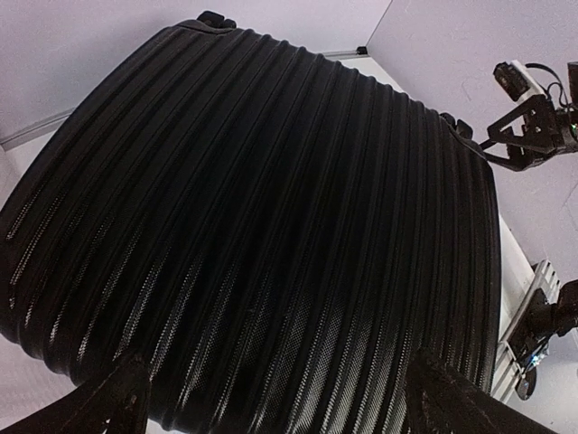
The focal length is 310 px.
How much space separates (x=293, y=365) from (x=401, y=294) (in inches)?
3.22

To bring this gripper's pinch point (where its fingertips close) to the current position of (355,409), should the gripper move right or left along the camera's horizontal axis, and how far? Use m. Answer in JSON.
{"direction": "right", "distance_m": 0.040}

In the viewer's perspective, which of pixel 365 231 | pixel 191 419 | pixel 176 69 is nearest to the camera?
pixel 191 419

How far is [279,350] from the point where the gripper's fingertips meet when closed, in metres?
0.052

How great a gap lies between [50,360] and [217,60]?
241 mm

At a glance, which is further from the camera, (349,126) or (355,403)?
(349,126)

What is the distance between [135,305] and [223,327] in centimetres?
4.4

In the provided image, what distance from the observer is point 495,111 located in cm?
55.6

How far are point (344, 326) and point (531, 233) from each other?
0.696 m

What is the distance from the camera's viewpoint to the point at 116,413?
73 millimetres

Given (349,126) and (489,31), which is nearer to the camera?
(349,126)

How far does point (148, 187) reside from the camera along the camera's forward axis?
0.163m

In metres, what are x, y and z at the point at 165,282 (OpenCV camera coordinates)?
(-0.057, 0.035, 0.143)

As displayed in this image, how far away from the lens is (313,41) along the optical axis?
2.166 ft

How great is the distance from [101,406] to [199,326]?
0.076 meters

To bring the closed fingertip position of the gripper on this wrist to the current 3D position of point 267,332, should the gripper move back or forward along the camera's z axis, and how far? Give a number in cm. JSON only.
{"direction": "forward", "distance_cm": 5.3}

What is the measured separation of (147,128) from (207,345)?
0.136 metres

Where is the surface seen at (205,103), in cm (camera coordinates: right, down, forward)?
(-5.4, -7.6, 20.4)

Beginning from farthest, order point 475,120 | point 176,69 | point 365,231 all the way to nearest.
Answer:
point 475,120
point 176,69
point 365,231

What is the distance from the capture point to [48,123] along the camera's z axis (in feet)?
1.348

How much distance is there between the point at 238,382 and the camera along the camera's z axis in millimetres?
130

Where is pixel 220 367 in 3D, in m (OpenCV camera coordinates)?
(-0.029, 0.073, 0.131)

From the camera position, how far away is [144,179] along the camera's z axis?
164 millimetres

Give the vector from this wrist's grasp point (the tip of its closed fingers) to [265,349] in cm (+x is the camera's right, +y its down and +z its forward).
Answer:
(-0.7, 1.5, 4.8)

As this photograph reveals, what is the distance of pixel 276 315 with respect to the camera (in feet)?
0.497

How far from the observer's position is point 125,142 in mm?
173

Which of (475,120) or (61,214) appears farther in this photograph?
(475,120)
